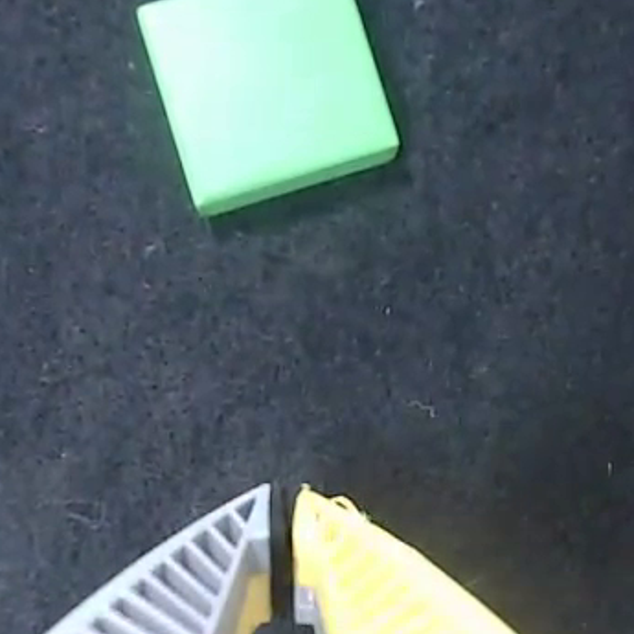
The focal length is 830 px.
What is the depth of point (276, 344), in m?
0.158
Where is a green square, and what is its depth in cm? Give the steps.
Position in the image: (267, 79)
Edges: (165, 114), (371, 51)
Span in the image = √((371 - 165)² + (114 - 51)²) = 215 px
True span ≈ 3.9 cm
Depth = focal length × true span / span in the image = 830 × 3.9 / 215 = 15.1 cm
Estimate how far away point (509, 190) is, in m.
0.158
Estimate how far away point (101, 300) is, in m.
0.160
